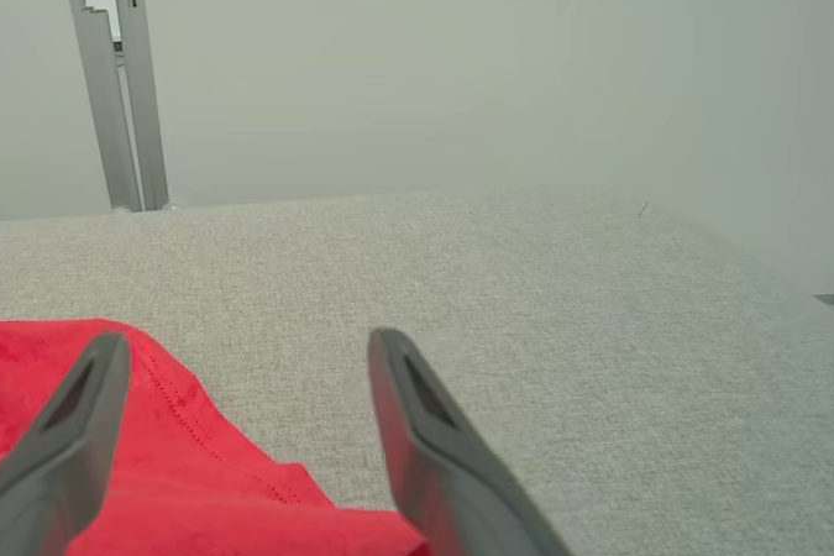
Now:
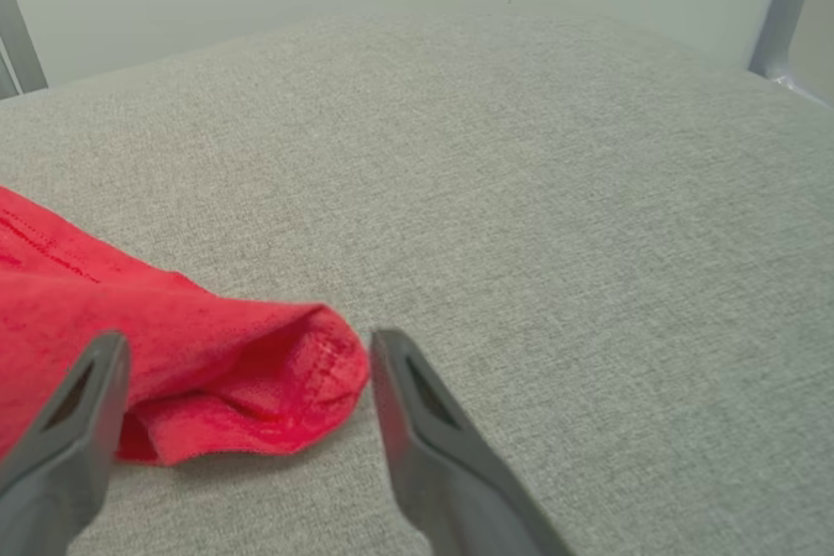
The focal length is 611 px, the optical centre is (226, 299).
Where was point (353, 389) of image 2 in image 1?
out of view
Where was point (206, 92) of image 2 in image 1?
[335, 260]
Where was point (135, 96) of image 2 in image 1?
[265, 248]
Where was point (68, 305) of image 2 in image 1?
[224, 528]
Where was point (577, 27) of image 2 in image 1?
[708, 266]
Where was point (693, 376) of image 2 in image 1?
out of view
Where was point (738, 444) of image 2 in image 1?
out of view
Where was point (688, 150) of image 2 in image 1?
[822, 443]
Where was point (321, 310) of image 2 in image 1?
out of view
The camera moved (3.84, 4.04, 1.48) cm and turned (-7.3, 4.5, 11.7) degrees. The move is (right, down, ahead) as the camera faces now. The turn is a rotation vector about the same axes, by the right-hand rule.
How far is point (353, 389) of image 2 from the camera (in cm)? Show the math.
In image 1: out of view, so can't triangulate
Estimated depth ≈ 17.1 cm
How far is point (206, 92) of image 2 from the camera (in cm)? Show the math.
In image 1: (335, 260)
Lens distortion: small
With the camera's turn undone = (335, 260) rotated by (7.3, -4.5, -11.7) degrees = (270, 165)
Disparity in y = 165 - 92 = 73 px
Pixels from centre = 165 - 299 = -134 px
Depth = (focal length * move down - pixels from centre * move ahead) / disparity = (611 * 4.04 - (-134) * 1.48) / 73 = (2468.44 - (-198.32)) / 73 = 2666.76 / 73 = 36.5 cm
